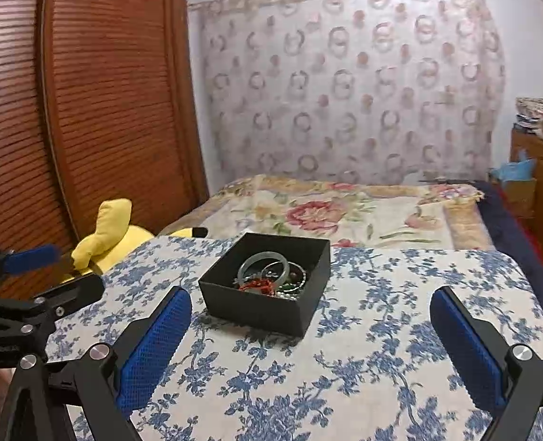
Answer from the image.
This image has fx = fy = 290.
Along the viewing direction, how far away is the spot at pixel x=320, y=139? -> 2.102 meters
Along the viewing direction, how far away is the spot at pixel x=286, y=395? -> 0.243 meters
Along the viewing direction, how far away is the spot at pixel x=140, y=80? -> 1.067 meters
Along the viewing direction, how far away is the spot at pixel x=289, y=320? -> 0.301 meters
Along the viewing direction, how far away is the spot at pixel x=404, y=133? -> 1.877 meters
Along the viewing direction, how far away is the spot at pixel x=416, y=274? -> 0.367 meters
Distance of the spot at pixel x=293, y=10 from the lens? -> 1.743 meters
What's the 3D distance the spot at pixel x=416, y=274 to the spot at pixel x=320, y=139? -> 1.870 meters
